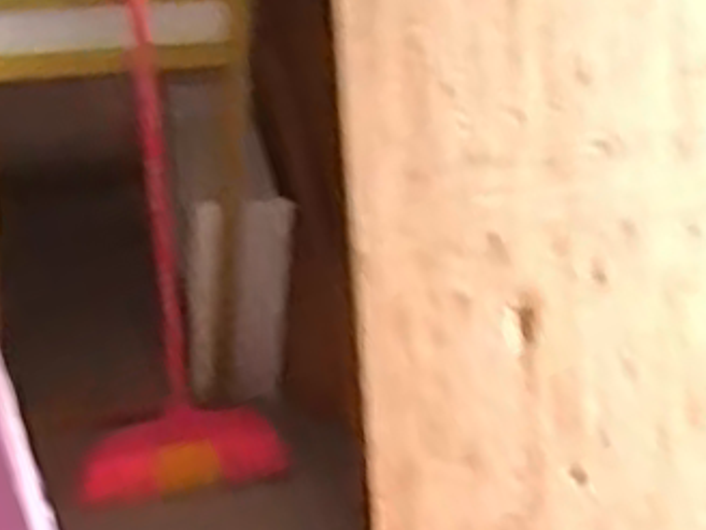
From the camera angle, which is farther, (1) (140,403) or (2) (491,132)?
(1) (140,403)

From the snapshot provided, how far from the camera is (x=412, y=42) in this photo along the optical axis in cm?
175.5

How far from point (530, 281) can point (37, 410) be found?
77.2 centimetres

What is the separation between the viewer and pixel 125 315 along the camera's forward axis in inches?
78.45

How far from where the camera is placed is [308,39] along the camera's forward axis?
6.234 ft

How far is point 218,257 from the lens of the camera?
6.607 ft

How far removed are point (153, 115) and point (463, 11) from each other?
469 mm

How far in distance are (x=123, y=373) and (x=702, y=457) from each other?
853mm

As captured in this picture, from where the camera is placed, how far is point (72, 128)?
6.116 feet

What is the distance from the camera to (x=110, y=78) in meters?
1.83

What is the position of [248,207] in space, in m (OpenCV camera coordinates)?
(-0.161, -0.086, 1.999)

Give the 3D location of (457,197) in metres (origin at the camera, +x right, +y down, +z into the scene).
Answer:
(0.133, -0.088, 1.799)

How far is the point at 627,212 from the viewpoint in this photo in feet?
6.35

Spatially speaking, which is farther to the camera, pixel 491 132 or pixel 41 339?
pixel 41 339

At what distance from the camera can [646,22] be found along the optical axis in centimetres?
189.4

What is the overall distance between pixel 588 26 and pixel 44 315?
88.6 centimetres

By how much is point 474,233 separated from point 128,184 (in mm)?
503

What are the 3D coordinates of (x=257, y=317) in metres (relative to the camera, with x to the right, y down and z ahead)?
(-0.151, 0.082, 2.043)

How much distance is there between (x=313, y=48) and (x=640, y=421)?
0.70 meters

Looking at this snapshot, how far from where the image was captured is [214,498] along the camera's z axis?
6.653 feet
